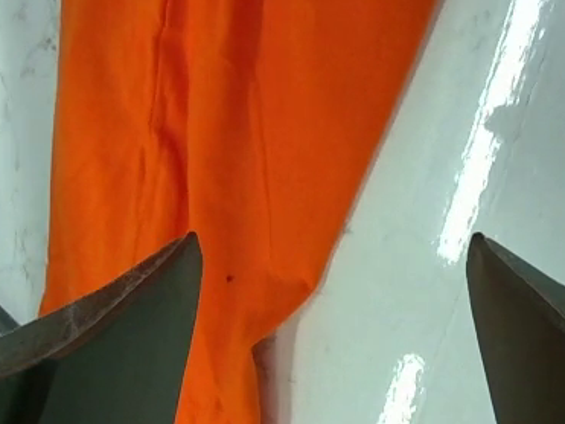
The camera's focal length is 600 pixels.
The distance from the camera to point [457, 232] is 22 cm.
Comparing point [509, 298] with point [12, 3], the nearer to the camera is point [509, 298].
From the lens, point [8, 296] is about 49 cm away.
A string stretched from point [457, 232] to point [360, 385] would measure 9 cm.
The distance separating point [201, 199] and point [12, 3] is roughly 20 cm.
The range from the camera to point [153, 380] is 12 cm.
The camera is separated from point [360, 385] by 27 cm.
